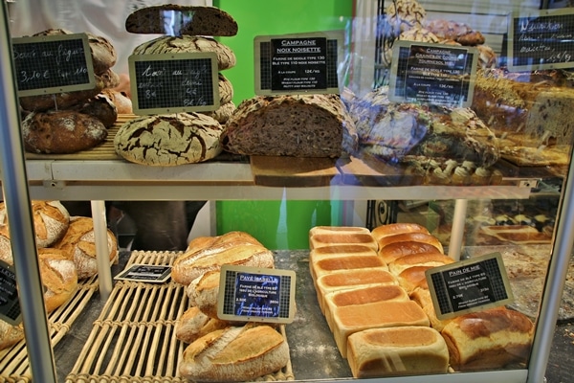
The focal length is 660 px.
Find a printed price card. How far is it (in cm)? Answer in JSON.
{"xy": [174, 82], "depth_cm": 112.0}
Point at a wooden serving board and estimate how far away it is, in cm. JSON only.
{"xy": [294, 171], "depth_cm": 113.2}
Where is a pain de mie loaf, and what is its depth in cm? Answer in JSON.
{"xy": [397, 352], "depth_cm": 120.6}
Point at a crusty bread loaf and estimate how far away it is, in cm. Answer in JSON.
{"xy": [293, 130], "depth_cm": 119.0}
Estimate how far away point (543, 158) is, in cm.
122.0
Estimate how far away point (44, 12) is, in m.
1.16
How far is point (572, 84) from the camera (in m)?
1.28
